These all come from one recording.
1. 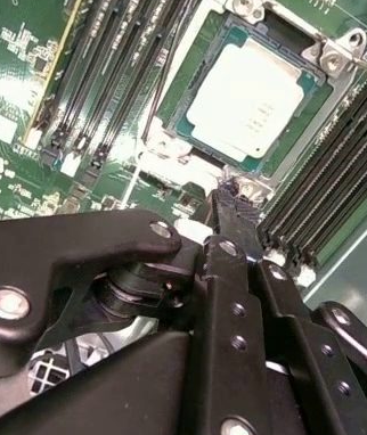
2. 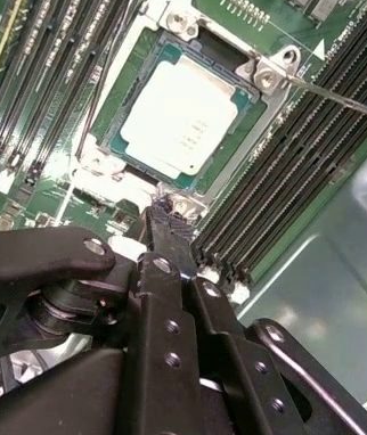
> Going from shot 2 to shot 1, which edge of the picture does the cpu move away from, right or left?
left
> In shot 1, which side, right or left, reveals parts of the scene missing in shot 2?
left
